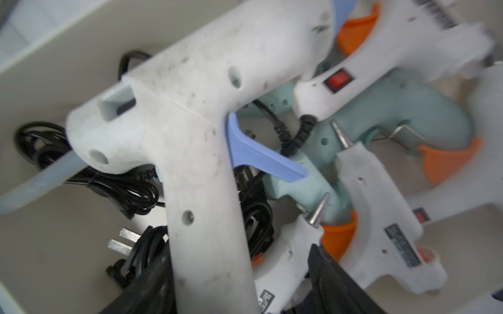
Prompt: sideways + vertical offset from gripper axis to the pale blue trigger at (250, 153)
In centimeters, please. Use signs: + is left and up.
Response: [-0.2, +4.8]

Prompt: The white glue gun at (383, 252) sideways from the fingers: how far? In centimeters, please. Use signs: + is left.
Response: -9.4

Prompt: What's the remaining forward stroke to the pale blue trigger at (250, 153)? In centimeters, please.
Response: 2.1

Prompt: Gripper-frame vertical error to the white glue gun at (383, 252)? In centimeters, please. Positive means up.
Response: -2.0

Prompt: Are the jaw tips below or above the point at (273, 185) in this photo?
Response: below

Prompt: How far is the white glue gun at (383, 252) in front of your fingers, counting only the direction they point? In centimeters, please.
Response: 1.9

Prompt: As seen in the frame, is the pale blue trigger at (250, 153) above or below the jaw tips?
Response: above

